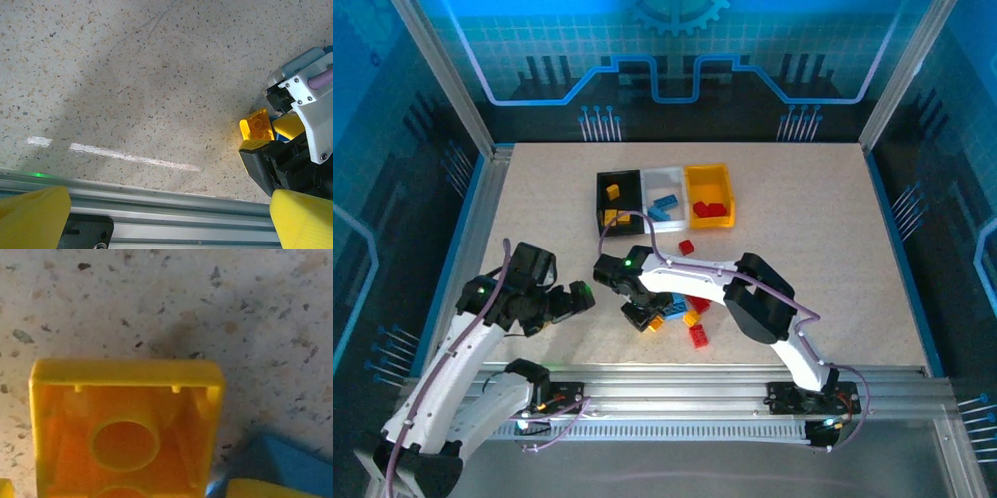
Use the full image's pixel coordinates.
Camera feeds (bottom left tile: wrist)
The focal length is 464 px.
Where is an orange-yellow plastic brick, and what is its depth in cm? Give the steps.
Position in the image: (124, 454)
Edges: (37, 483), (205, 483)
Apparent size = 205 - 37 = 168 px
True size: about 3.2 cm
Distance = focal length * true size / apparent size = 464 * 3.2 / 168 = 8.8 cm
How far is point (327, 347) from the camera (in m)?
0.099
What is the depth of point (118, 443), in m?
0.086
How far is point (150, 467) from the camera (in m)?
0.090
